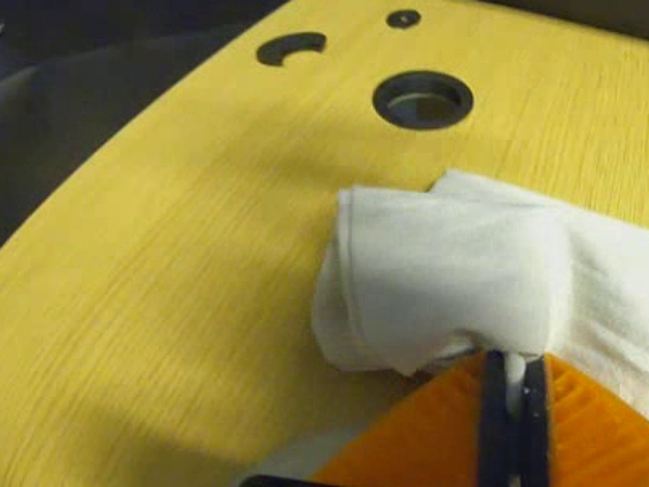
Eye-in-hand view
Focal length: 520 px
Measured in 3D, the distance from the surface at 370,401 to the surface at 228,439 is 0.05m.
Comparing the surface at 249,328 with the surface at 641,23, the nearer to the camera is the surface at 249,328.
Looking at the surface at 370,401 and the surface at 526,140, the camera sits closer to the surface at 370,401.
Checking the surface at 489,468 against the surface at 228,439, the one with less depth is the surface at 489,468.
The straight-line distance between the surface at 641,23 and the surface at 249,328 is 0.29m.
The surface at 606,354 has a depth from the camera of 0.14m.
